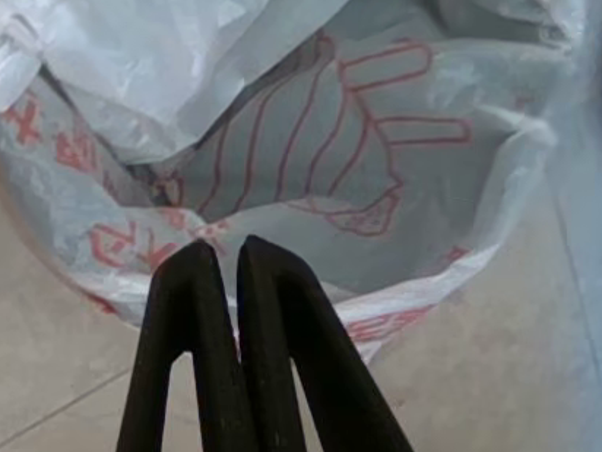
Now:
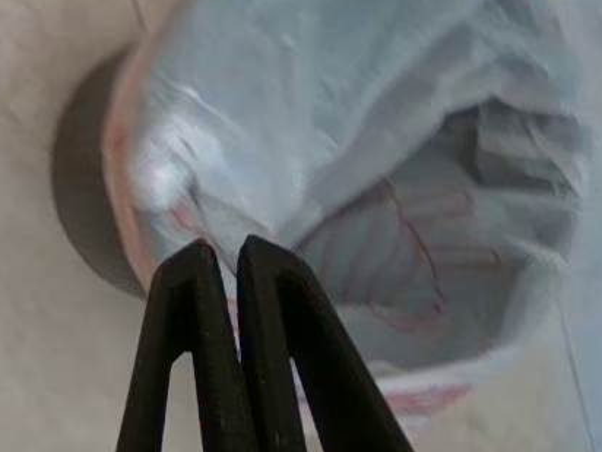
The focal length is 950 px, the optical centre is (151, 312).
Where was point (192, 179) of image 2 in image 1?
[38, 64]
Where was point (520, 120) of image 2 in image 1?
out of view
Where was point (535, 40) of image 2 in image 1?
out of view
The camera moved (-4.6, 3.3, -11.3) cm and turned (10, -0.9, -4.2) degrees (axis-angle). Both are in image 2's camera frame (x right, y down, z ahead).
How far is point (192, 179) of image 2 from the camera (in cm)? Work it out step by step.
In image 1: (38, 64)
Lens distortion: small
Corrected for the turn = (38, 64) rotated by (-10, 0.9, 4.2) degrees = (68, 228)
Disparity in x = 68 - 192 = -124 px
Pixels from centre = 68 - 151 = -83 px
Depth = (focal length * move right - pixels from centre * move ahead) / disparity = (950 * (-4.6) - (-83) * (-11.3)) / (-124) = (-4370 - 937.9) / (-124) = -5307.9 / (-124) = 42.8 cm
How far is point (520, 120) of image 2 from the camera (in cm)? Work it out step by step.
In image 1: out of view, so can't triangulate
Depth ≈ 50.0 cm
